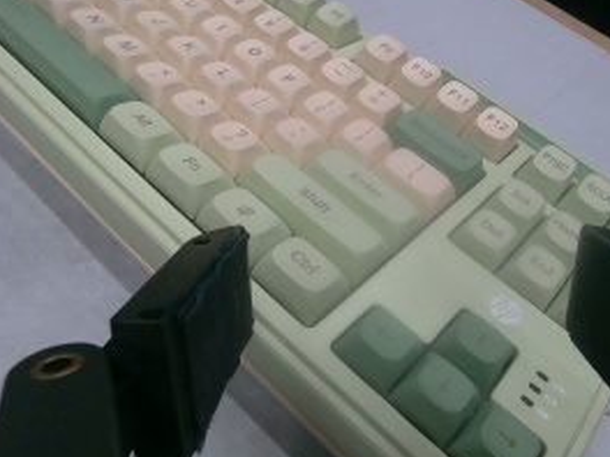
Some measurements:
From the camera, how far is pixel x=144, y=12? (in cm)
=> about 20.2cm
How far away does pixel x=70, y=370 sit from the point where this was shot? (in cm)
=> about 6.9cm
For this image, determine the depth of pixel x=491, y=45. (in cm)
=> about 32.5cm
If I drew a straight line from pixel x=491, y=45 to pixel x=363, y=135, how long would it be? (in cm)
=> about 20.1cm
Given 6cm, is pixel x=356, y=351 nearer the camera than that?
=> no
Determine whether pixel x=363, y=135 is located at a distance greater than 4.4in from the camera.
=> yes
